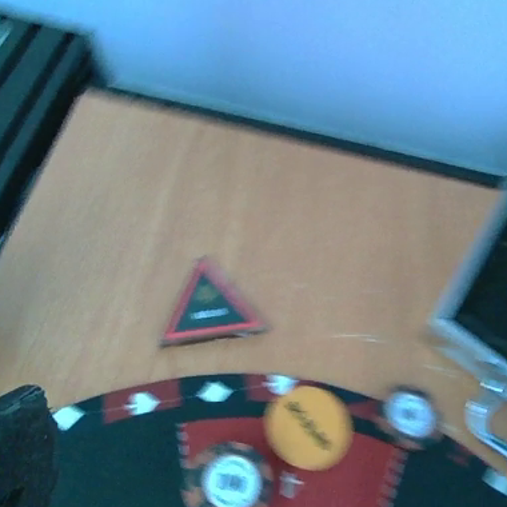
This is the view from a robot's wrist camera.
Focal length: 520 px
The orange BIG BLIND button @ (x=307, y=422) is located 23.3 centimetres from the end effector's fingertips.
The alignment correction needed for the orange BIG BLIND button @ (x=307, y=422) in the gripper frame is 0.1 centimetres to the left and 17.1 centimetres down.
